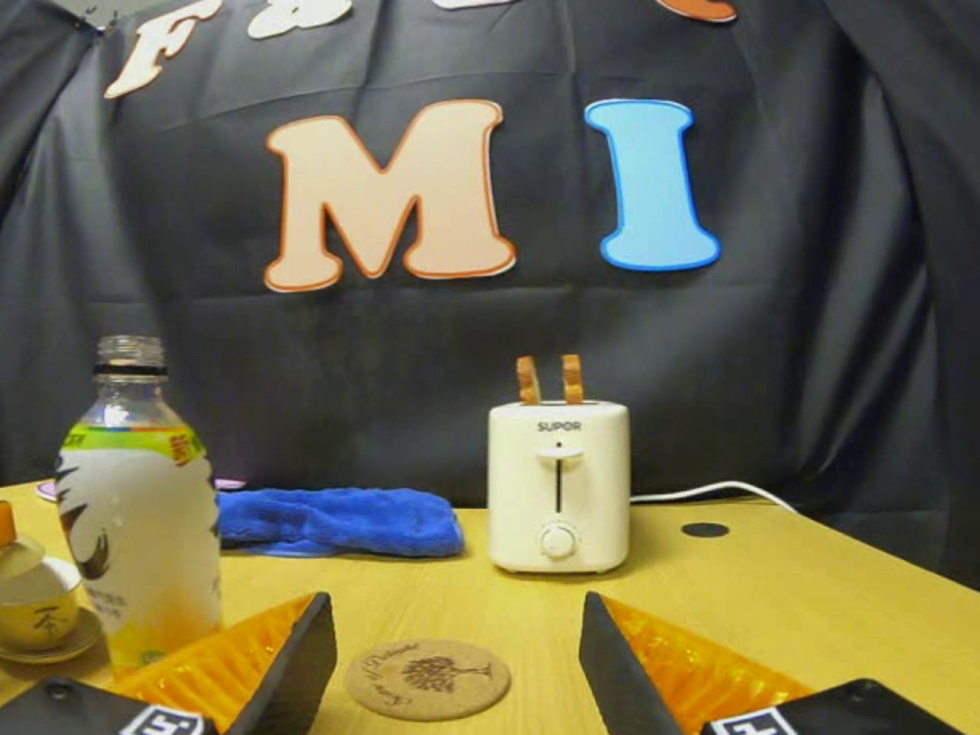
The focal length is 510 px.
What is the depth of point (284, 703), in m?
0.09
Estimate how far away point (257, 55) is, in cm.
83.7
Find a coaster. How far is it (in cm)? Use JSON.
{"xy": [422, 678], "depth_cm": 26.5}
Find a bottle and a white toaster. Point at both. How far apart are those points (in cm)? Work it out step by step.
Bottle: at (137, 493), depth ≈ 15.0 cm
White toaster: at (557, 442), depth ≈ 45.1 cm
Offset in the image plane ≈ 19.6 cm
Depth offset = 45.1 − 15.0 = 30.1 cm
Total distance = √(offset in the image plane² + depth offset²) = √(19.6² + 30.1²) = 35.9 cm
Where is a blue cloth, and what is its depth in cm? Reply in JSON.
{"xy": [393, 522], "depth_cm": 55.5}
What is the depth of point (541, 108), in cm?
78.2
